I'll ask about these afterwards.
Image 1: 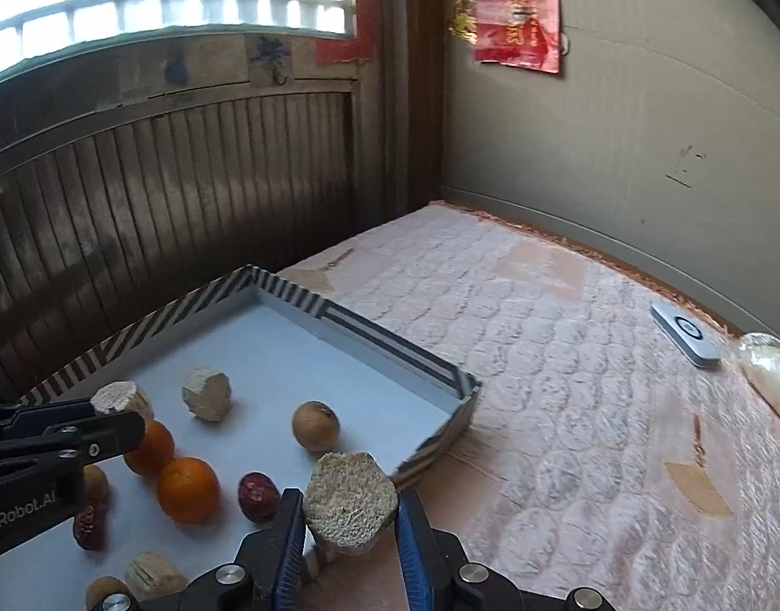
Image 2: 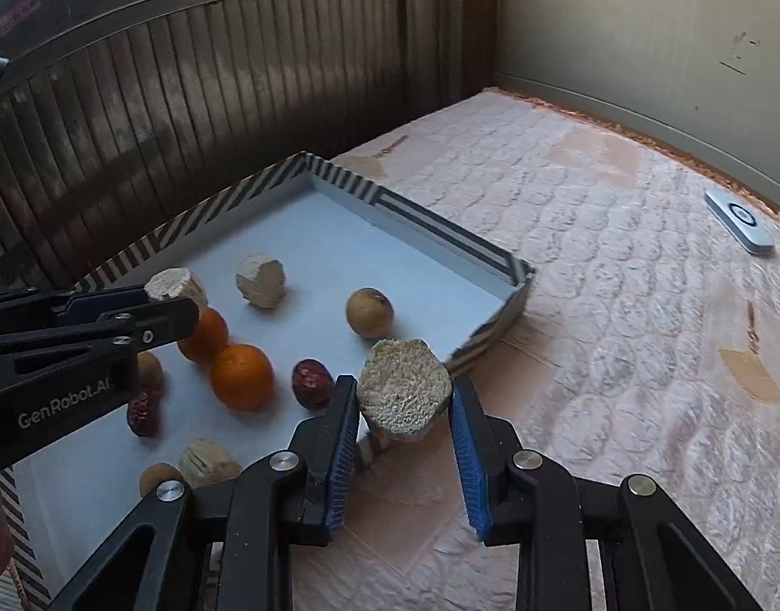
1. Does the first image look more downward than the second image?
No
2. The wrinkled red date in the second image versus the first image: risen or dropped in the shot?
Risen
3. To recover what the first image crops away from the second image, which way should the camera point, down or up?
Down
